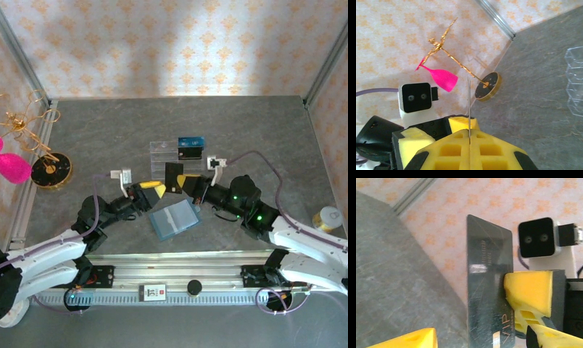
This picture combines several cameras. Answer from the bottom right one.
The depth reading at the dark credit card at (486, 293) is 12 cm.
